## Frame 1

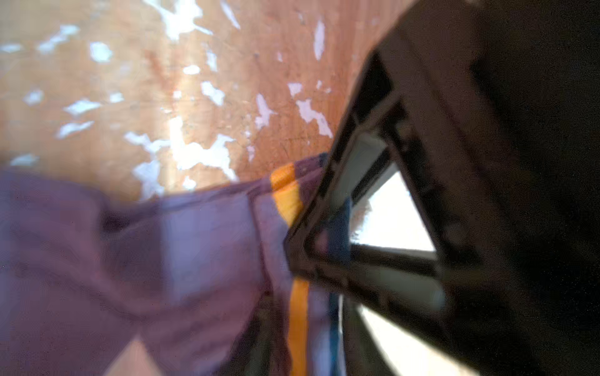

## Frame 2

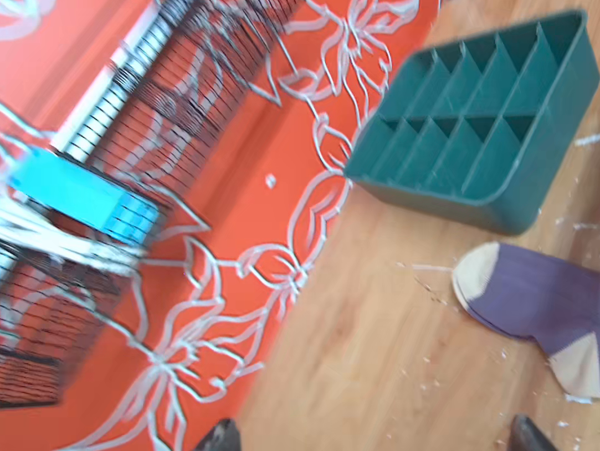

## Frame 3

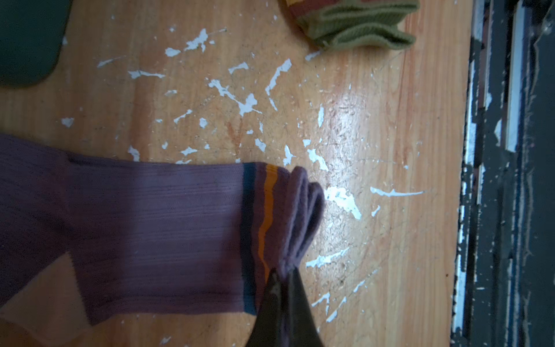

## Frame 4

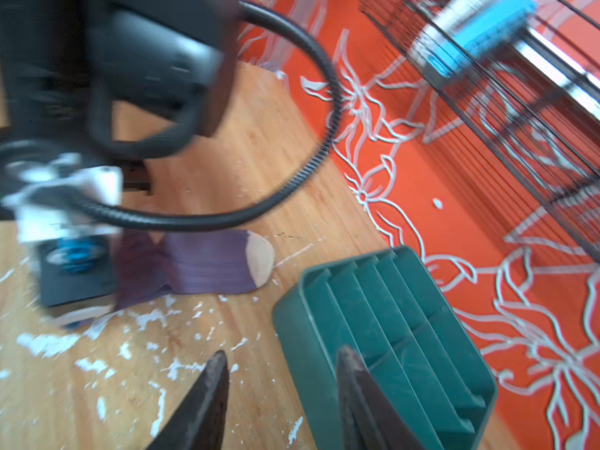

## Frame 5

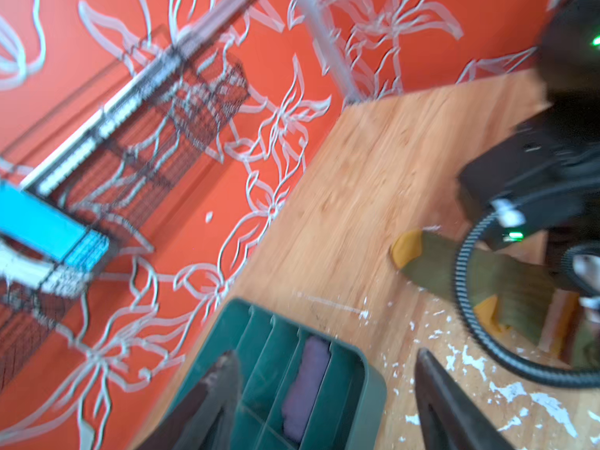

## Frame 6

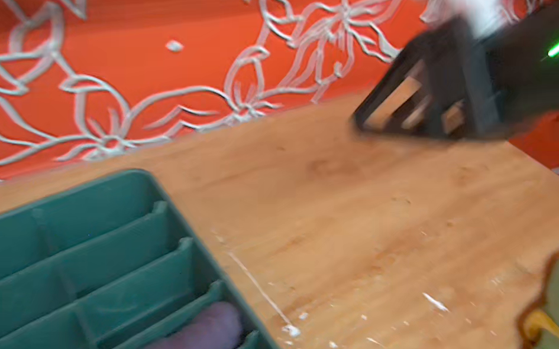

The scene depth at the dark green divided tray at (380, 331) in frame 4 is 34.4 centimetres.
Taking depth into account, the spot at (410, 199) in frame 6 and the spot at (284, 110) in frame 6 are 28.3 centimetres apart.
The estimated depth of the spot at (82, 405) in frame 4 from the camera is 19.1 centimetres.
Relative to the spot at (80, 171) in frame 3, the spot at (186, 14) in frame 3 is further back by 2.3 centimetres.
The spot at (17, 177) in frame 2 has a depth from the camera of 47.2 centimetres.
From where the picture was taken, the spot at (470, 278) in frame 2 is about 39.5 centimetres away.
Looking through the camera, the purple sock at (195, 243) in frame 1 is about 9.7 centimetres away.
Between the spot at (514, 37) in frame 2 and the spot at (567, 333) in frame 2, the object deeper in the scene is the spot at (514, 37) in frame 2.
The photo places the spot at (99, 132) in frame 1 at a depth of 8.8 centimetres.
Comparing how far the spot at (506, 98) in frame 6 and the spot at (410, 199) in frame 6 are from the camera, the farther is the spot at (410, 199) in frame 6.
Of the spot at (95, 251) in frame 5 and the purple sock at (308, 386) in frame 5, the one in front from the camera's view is the purple sock at (308, 386) in frame 5.
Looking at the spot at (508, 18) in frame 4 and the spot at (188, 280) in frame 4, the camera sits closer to the spot at (188, 280) in frame 4.
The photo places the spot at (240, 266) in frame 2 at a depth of 67.7 centimetres.
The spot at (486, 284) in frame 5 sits 33.1 centimetres from the camera.
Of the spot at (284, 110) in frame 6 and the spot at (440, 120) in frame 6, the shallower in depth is the spot at (440, 120) in frame 6.
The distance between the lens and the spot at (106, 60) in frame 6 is 56.4 centimetres.
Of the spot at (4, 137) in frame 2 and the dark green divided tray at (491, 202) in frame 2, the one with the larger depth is the spot at (4, 137) in frame 2.
